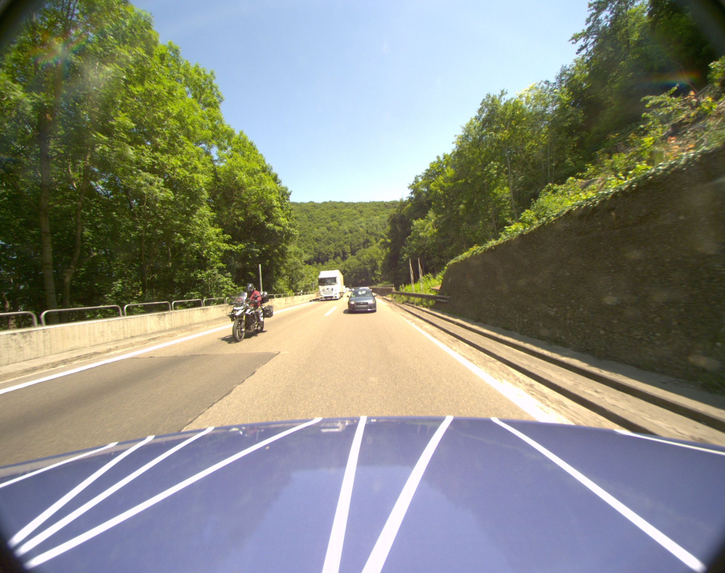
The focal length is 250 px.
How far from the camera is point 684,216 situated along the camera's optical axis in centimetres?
352

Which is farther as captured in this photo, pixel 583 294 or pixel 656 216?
pixel 583 294

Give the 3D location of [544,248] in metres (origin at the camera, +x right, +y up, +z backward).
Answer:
(4.38, 1.01, -6.19)

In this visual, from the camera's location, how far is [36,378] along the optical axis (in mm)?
5390

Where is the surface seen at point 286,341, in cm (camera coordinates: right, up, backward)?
(-251, -169, -826)

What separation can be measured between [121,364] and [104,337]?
218cm

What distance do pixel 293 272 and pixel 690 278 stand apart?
48234 millimetres

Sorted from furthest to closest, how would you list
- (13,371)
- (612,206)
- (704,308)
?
(13,371) > (612,206) > (704,308)

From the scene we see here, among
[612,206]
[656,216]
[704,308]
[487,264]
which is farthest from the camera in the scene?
[487,264]

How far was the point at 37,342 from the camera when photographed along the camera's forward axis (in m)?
5.99

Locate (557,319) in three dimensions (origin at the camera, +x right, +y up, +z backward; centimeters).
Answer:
(392, -61, -516)

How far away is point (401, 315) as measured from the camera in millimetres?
14052

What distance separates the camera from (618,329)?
3.95 m

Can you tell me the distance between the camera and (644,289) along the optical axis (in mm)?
3732

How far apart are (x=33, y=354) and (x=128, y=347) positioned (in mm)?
1893

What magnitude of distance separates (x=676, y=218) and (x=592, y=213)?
152 cm

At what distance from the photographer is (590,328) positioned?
443cm

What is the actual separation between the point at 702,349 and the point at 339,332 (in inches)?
317

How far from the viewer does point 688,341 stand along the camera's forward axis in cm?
310

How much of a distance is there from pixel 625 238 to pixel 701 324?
1.78m

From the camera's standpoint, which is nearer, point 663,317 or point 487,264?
point 663,317

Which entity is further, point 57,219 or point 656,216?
point 57,219

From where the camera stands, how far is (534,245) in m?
6.56
